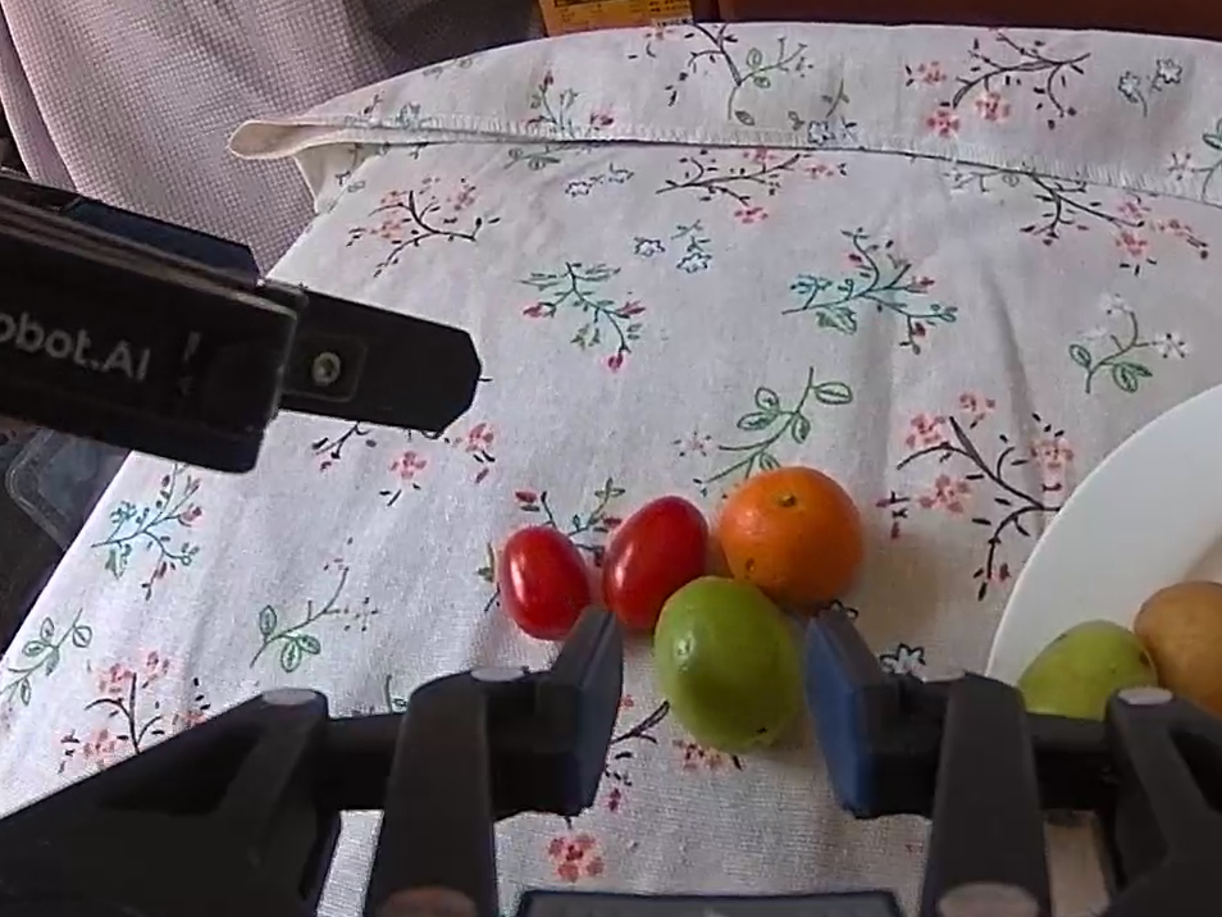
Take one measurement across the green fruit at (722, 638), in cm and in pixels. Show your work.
Physical size ≈ 3.5 cm
Edge pixels: (708, 576), (748, 750)
Apparent size = √((748 − 708)² + (750 − 576)²) = 179 px
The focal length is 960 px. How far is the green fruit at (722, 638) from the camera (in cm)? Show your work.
Depth = focal length × physical size ÷ apparent size = 960 × 3.5 ÷ 179 = 18.8 cm
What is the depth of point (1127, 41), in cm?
28.5
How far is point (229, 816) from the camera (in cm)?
6.4
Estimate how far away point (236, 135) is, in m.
0.390
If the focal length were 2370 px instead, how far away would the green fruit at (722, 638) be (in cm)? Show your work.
Depth = focal length × physical size ÷ apparent size = 2370 × 3.5 ÷ 179 = 46.3 cm
